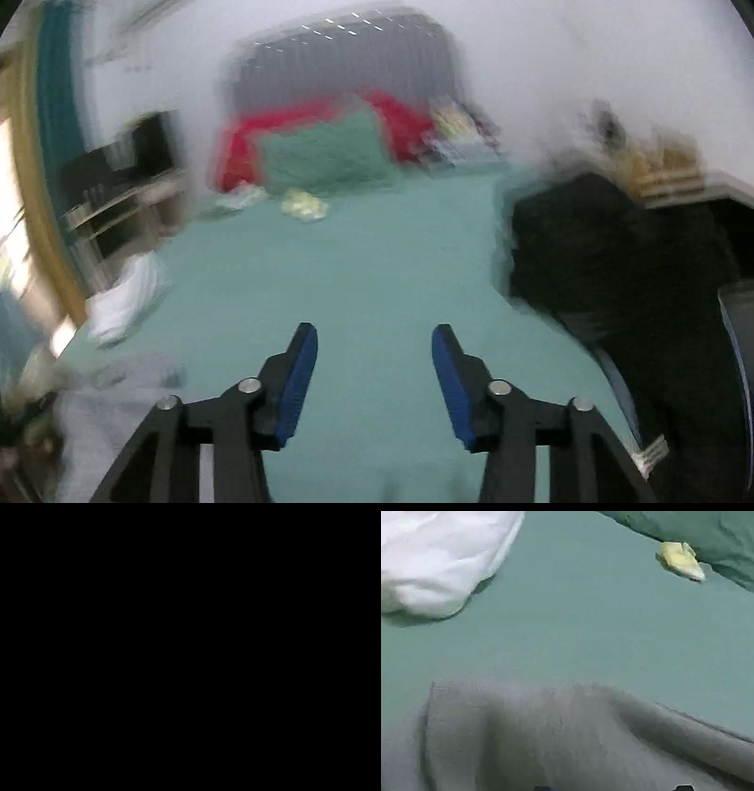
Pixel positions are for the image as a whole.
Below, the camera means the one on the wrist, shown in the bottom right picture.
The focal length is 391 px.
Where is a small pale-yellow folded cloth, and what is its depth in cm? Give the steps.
Pixel: (683, 559)
Edges: (657, 550), (701, 566)
Size in the image = √((701 − 657)² + (566 − 550)²) = 47 px
True size ≈ 10.6 cm
Depth = focal length × true size ÷ size in the image = 391 × 10.6 ÷ 47 = 88.2 cm
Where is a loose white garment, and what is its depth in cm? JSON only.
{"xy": [411, 546], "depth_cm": 32.5}
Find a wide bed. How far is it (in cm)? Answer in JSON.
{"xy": [620, 635], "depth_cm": 47.1}
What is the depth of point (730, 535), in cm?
100.1
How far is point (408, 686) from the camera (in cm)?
26.4
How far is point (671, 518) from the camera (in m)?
1.014
